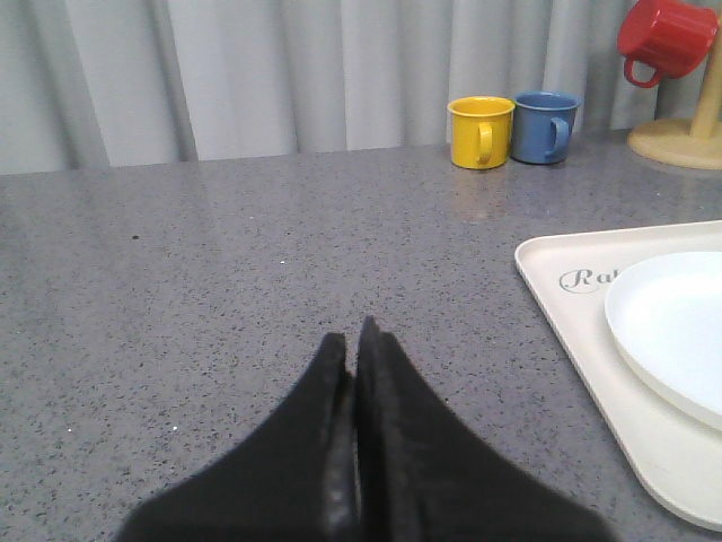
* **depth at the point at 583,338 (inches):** 14.8
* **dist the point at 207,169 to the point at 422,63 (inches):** 12.0
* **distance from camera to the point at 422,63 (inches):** 27.6
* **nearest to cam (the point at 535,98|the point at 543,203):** point at 543,203
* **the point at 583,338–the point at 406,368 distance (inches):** 12.3
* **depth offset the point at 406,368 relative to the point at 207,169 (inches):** -23.8
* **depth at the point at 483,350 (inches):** 14.7
